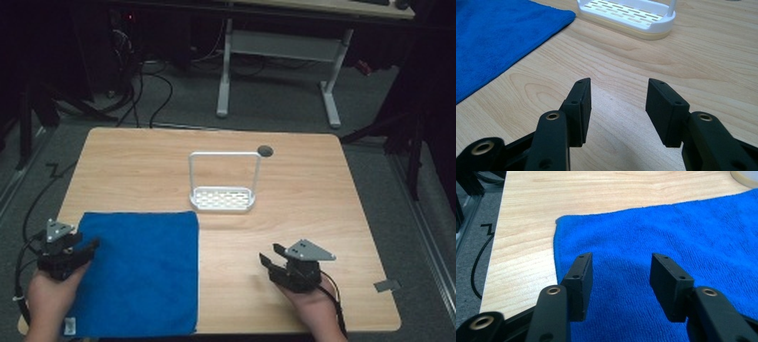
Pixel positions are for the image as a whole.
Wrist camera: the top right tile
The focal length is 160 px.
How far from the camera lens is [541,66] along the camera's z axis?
0.196 m

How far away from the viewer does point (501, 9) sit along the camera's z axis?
0.972 ft

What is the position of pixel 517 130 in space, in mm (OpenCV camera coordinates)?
(-83, 42, 142)

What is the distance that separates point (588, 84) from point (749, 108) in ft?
0.525

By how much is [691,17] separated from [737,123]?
19.4 centimetres

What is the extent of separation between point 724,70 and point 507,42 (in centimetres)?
29.2

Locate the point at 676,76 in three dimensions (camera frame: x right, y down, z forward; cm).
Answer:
(8.0, -1.0, 17.8)

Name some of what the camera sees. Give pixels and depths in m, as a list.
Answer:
- towel [498,39]: 0.230 m

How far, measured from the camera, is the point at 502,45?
0.220m

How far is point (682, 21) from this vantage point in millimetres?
253

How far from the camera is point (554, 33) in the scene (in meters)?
0.236

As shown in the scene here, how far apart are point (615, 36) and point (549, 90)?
0.126 metres

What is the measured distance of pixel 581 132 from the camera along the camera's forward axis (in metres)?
0.077

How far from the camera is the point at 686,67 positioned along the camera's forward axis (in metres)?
0.187

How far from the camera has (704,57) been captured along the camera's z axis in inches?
7.78

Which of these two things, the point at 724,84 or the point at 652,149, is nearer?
the point at 652,149

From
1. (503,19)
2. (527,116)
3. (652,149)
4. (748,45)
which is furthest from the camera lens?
(503,19)

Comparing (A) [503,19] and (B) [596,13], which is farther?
(A) [503,19]
